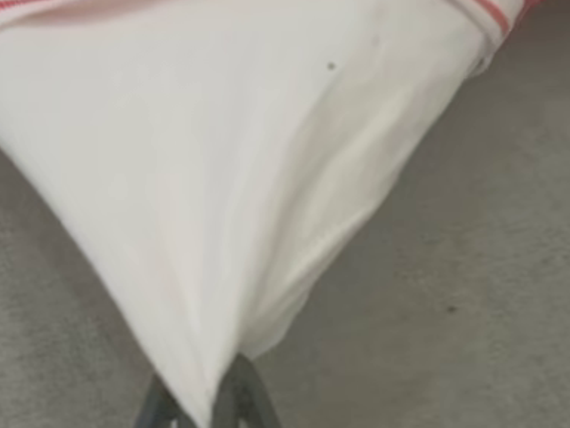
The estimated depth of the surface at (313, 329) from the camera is 16.8 cm.
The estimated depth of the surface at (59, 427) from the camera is 14.0 cm.
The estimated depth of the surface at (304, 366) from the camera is 16.2 cm.
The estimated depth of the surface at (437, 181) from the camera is 20.2 cm.
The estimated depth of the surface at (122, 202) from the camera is 11.9 cm.
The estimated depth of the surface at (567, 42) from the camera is 25.0 cm.
